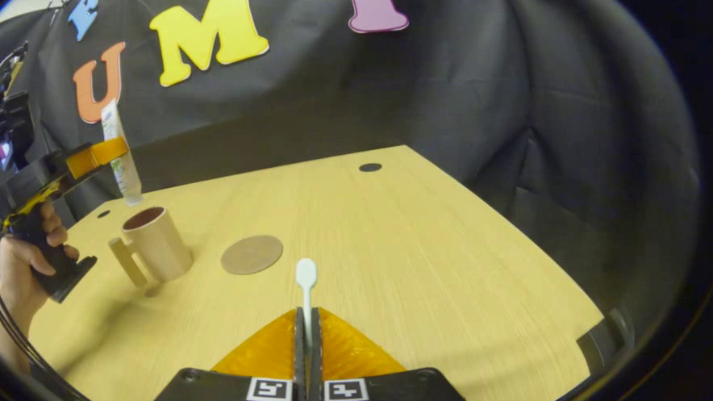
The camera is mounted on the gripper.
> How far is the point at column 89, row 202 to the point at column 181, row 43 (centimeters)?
88.3 centimeters
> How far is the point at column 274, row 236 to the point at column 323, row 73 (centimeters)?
47.9 centimeters
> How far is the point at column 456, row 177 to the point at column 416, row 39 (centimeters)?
45.5 centimeters
